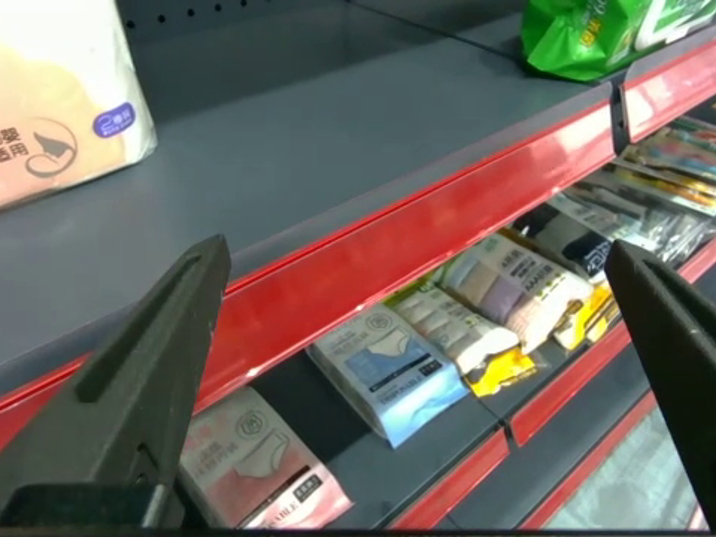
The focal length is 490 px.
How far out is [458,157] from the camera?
0.837ft

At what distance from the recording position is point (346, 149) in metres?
0.268

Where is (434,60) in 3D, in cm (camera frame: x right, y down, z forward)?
(5.8, -15.6, 36.8)

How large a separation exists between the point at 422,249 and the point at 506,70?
0.179 meters

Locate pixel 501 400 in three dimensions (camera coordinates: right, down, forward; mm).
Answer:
(188, 173, 622)

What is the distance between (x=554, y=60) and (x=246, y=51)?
23.7 cm

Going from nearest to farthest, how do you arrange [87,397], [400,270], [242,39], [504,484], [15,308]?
[87,397] < [15,308] < [400,270] < [242,39] < [504,484]

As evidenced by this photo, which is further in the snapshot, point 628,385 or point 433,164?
point 628,385

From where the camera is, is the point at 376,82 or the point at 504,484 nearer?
the point at 376,82

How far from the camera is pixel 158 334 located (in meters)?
0.091

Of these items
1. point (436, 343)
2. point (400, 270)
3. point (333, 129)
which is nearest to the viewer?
point (400, 270)

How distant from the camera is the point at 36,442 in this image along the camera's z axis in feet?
0.233

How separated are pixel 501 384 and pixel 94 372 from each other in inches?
24.24

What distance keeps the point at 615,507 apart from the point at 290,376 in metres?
0.796

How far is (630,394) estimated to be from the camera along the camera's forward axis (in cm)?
103.1

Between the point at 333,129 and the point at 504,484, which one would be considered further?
the point at 504,484

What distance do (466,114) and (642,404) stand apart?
100.1cm

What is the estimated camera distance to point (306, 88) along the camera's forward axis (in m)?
0.338

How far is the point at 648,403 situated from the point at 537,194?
38.06 inches

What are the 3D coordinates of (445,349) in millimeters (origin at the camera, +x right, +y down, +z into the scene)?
(115, 108, 632)

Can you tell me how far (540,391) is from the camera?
63.3 cm

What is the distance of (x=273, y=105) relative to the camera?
1.047 ft

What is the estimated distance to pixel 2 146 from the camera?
0.764 ft
